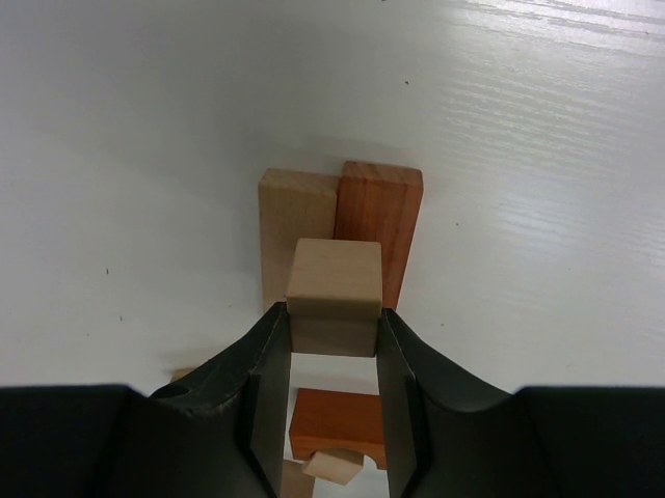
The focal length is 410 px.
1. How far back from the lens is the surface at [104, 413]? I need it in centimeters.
Estimated at 3.5 centimeters.
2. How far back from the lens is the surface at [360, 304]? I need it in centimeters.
Estimated at 12.5 centimeters.
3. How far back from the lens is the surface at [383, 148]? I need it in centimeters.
Estimated at 15.1 centimeters.
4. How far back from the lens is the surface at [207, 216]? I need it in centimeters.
Estimated at 17.9 centimeters.
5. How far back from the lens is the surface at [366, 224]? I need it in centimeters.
Estimated at 15.5 centimeters.
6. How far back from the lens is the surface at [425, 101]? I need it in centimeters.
Estimated at 13.9 centimeters.
